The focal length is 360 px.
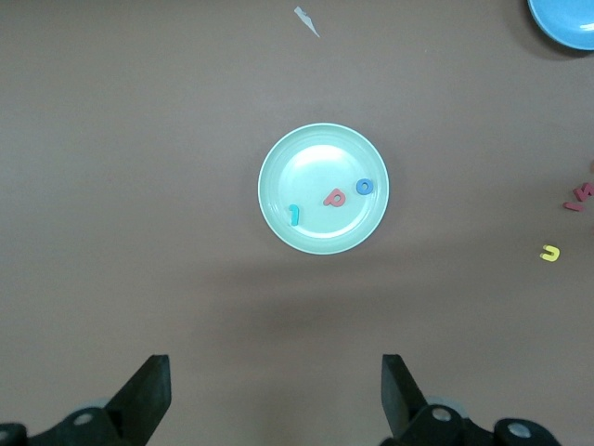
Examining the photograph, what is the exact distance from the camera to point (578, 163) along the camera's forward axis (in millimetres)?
556

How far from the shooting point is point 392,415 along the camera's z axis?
5.20 inches

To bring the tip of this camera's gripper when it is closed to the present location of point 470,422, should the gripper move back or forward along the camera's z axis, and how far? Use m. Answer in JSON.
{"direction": "back", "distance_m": 0.059}

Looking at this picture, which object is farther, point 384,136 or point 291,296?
point 291,296

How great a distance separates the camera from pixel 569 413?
61.3 centimetres

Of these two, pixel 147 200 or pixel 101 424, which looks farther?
pixel 147 200

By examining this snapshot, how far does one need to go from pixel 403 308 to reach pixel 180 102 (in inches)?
19.00

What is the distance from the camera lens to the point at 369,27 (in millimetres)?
534

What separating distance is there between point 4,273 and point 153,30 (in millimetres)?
466

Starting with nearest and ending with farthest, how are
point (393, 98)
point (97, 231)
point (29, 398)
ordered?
point (393, 98) < point (97, 231) < point (29, 398)

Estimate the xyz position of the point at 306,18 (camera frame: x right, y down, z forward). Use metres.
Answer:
(0.010, -0.312, 0.534)

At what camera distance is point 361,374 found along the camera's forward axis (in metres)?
0.609

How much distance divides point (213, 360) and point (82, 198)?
34.2cm

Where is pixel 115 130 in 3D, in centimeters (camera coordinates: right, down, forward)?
(-28.9, -15.1, 56.0)

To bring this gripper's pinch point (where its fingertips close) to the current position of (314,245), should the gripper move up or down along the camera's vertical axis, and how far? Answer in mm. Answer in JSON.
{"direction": "up", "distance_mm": 33}

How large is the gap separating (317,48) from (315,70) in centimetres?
3.1

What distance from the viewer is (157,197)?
0.573m

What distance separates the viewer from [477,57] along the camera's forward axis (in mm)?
537

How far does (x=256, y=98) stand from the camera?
0.550 m

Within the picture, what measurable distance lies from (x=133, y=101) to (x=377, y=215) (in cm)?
41.5

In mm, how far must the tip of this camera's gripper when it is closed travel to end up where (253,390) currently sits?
507

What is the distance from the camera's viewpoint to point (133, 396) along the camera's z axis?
11.7 centimetres

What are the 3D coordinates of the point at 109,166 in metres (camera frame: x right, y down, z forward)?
(-0.302, -0.096, 0.568)

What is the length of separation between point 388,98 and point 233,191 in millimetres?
280

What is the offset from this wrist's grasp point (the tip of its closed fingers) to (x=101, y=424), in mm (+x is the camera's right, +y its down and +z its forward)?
(-46, -6, -63)

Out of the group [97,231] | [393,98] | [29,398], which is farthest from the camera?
[29,398]

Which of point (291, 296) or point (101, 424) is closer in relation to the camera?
point (101, 424)
